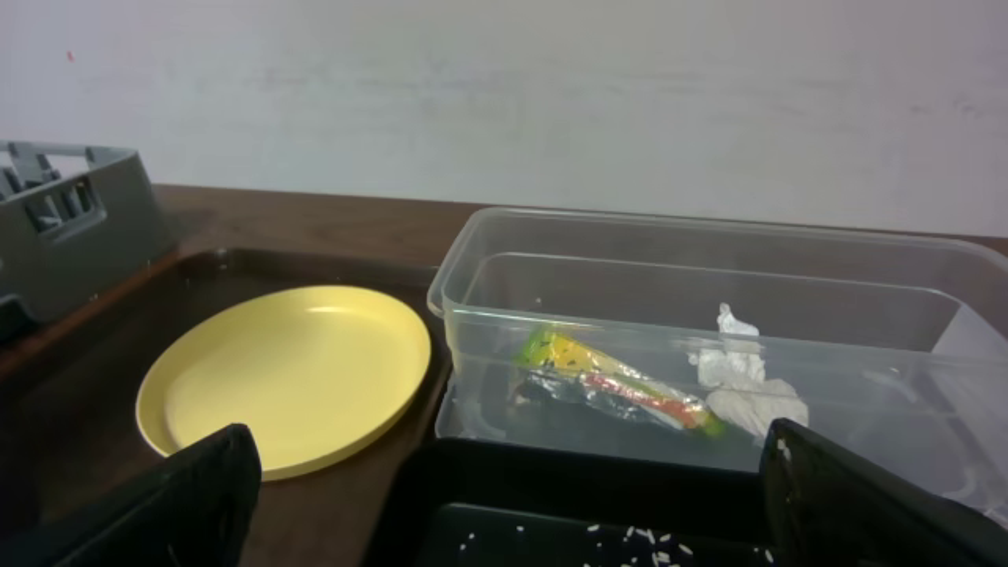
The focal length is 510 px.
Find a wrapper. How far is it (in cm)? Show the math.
Location: (572, 370)
Endpoints: (523, 349), (704, 434)
Size in the image = √((704 − 523)² + (434 − 349)²) = 200 px
True size ≈ 11.0 cm
Depth = focal length × true size ÷ size in the image = 510 × 11.0 ÷ 200 = 28.1 cm
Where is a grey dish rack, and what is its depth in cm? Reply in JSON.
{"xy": [85, 230], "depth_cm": 45.1}
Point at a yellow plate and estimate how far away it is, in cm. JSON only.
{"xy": [303, 364], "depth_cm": 36.5}
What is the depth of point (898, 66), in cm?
47.9
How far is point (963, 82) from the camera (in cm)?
47.7
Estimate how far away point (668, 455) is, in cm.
28.1
